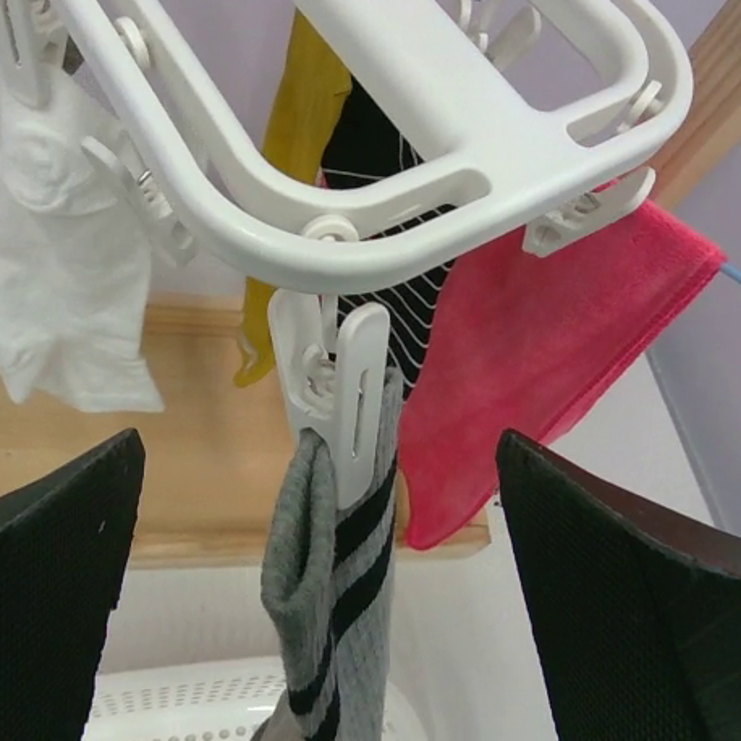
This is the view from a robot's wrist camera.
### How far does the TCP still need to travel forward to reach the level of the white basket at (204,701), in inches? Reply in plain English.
Estimated 0.9 in.

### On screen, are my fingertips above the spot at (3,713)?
Yes.

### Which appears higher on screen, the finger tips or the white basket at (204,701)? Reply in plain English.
In the picture, the finger tips appear higher than the white basket at (204,701).

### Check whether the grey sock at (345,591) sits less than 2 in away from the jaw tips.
Yes.

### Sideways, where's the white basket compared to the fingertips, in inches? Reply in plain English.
Should be 3.2 in left.

